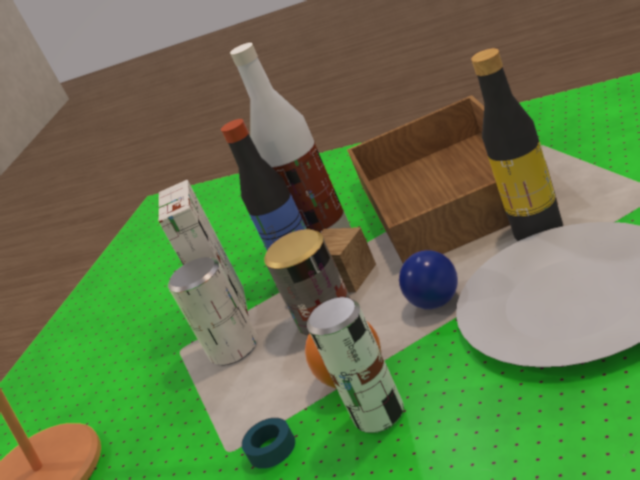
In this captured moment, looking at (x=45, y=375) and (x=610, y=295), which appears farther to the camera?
(x=45, y=375)

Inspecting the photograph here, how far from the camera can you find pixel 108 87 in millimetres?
5618

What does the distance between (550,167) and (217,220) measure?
55.8cm

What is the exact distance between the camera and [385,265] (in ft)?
3.524

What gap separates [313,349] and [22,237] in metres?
3.160

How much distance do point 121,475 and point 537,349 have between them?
0.467 m

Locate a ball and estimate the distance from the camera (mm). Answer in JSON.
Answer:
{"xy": [428, 280], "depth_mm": 914}

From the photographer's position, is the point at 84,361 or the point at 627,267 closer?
the point at 627,267

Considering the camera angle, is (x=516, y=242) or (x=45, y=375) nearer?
(x=516, y=242)

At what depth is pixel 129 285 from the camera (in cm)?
131.7

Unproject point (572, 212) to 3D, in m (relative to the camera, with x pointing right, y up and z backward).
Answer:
(0.306, 0.033, -1.012)

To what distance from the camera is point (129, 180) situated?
383.0cm

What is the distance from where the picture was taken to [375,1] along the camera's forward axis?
484.1 cm

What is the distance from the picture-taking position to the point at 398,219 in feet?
3.795

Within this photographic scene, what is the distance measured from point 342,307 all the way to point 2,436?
561 mm

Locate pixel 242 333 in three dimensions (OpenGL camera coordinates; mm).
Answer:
(-93, -113, -1007)

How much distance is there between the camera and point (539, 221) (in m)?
0.971

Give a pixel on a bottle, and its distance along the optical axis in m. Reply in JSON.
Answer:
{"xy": [515, 153], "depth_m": 0.929}

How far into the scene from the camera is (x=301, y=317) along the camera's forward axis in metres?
0.983
